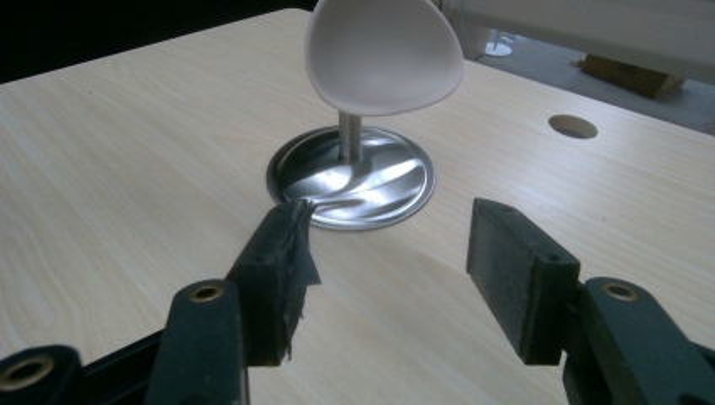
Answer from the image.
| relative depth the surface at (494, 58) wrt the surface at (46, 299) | 1855 millimeters. |
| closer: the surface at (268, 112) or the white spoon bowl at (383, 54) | The white spoon bowl at (383, 54). |
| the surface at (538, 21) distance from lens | 1391 millimeters. |
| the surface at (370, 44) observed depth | 234 millimeters. |
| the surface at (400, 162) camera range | 327 millimeters. |
